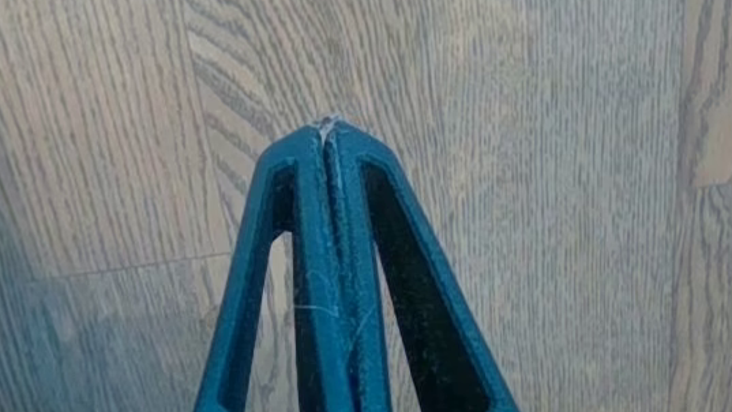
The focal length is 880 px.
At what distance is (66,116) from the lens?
0.458 metres

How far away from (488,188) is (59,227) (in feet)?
0.798

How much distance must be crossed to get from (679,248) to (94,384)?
0.356 m

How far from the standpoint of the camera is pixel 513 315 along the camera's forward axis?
532 millimetres

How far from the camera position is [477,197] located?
0.498 metres

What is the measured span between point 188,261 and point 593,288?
235 mm

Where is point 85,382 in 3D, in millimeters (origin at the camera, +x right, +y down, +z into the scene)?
(-176, 111, 531)

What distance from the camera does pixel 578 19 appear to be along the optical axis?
1.510 feet

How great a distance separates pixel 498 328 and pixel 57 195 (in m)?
0.269

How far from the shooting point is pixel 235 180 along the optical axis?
1.583ft

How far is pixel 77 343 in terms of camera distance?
20.43 inches

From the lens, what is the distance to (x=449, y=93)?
0.471 m

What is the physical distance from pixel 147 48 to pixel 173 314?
163 mm

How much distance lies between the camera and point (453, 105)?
47.4 centimetres

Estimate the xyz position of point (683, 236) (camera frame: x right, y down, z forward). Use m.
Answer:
(0.176, 0.017, 0.519)

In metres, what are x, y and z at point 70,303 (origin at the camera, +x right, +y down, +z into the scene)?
(-0.177, 0.059, 0.507)

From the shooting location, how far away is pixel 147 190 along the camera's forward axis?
48.1cm

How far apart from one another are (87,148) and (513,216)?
0.240 meters
